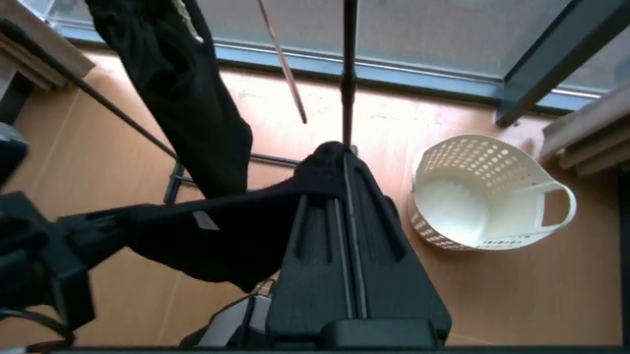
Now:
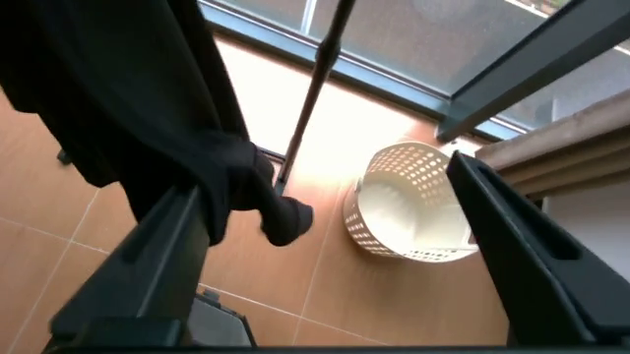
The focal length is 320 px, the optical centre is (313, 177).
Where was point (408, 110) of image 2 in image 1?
[459, 102]
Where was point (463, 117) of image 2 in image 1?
[519, 97]
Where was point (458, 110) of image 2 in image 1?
[513, 91]
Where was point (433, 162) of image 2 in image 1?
[490, 150]
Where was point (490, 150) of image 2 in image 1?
[558, 126]
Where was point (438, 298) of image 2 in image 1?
[526, 288]
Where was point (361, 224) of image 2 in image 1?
[423, 222]
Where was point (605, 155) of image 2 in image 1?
out of view
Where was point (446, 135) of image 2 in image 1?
[505, 118]
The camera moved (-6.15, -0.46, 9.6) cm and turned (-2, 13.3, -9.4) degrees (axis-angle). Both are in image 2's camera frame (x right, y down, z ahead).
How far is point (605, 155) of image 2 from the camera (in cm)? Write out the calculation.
Match in image 1: out of view, so can't triangulate
Depth by eye: about 93.7 cm
